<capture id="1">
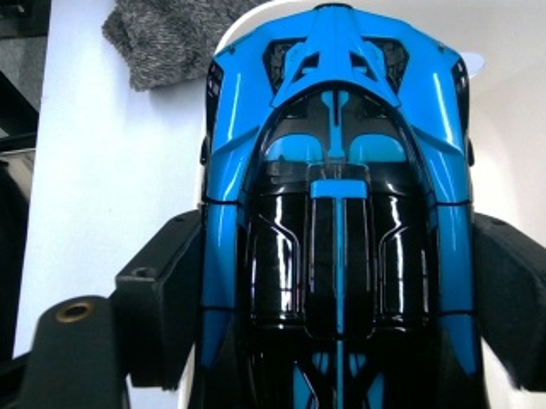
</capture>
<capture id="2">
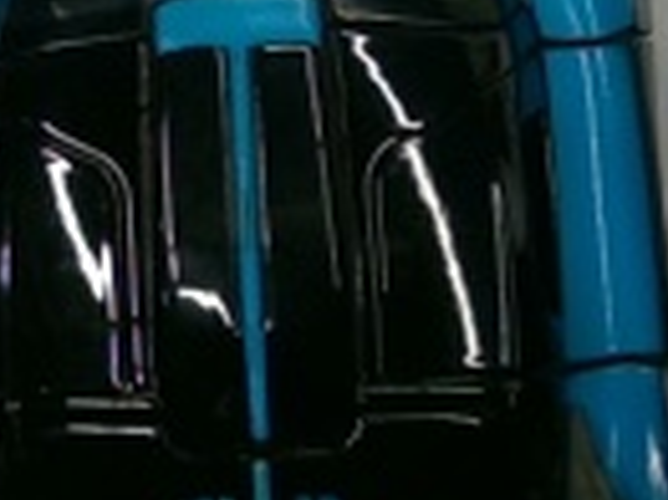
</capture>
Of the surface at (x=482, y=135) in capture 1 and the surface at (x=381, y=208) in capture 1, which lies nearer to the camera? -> surface at (x=381, y=208) in capture 1
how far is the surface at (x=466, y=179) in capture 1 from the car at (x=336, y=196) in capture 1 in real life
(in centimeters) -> 2.9
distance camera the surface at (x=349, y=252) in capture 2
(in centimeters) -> 7.2
